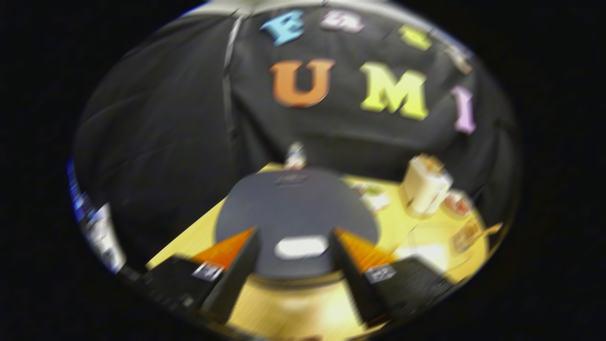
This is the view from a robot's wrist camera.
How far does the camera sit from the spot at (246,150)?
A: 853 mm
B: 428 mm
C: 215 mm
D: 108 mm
A: 853 mm
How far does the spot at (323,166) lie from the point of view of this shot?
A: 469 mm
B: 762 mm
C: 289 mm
B: 762 mm
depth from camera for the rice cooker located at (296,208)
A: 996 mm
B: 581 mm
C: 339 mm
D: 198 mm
D: 198 mm
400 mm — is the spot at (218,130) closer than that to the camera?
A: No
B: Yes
A: No
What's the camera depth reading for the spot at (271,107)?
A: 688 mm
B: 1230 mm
A: 688 mm
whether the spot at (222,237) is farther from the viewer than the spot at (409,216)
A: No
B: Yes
A: No
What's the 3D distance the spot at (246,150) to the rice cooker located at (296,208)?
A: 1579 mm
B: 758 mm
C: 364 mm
B: 758 mm
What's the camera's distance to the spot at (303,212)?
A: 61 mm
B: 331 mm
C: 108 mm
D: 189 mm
D: 189 mm
